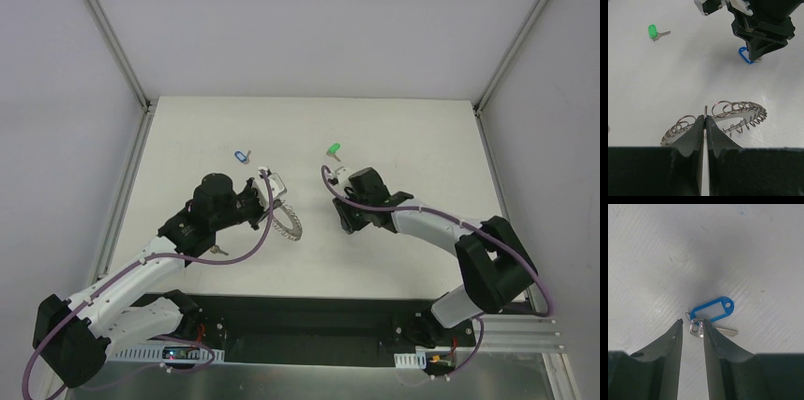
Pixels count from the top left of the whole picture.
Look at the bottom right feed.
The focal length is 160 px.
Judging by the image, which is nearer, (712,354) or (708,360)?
(712,354)

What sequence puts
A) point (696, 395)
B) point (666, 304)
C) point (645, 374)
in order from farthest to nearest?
point (696, 395) → point (666, 304) → point (645, 374)

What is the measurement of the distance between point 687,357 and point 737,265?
0.379 ft

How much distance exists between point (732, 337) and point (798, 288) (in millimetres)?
83

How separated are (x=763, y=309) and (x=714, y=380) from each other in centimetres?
11.6

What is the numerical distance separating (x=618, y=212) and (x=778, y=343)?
21.3 centimetres

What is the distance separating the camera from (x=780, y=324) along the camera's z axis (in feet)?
0.587

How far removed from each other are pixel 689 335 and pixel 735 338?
0.050m

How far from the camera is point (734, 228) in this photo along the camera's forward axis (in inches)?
6.14

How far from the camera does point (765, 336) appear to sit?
18.2cm

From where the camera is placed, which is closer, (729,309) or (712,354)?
(712,354)

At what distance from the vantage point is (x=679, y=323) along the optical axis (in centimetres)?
13.1

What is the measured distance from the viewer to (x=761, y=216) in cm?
15.4

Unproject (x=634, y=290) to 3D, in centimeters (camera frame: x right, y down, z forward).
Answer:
(-7.6, -1.2, 16.8)

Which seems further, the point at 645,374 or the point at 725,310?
the point at 725,310

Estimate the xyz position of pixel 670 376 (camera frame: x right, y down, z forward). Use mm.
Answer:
(-17, 35, 75)

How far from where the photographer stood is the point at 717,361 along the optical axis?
6.7 centimetres

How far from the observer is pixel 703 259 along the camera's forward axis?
162 mm

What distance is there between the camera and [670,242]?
15.7 centimetres

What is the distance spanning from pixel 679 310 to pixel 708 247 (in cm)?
7.0

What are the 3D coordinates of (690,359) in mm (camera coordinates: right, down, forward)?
(-19, 68, 188)

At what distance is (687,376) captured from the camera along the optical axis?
193 millimetres

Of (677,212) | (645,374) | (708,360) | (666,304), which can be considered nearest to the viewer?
(645,374)
